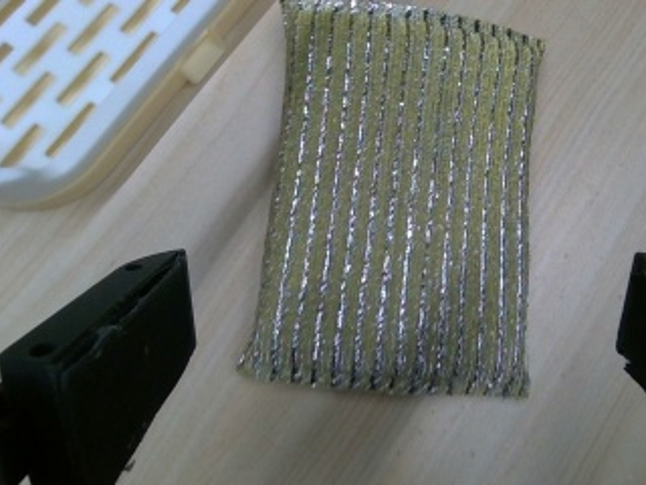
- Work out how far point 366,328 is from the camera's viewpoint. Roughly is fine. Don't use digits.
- one hundred forty-five millimetres
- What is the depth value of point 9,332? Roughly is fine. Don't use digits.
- one hundred fifty-five millimetres
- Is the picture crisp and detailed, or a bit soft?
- A bit soft
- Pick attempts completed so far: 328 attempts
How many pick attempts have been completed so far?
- 328 attempts
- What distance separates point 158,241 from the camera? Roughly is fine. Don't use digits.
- one hundred fifty-seven millimetres
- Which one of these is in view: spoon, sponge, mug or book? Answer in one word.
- Sponge
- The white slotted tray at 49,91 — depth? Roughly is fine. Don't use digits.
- one hundred fifty-four millimetres
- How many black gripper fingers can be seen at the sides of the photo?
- Two
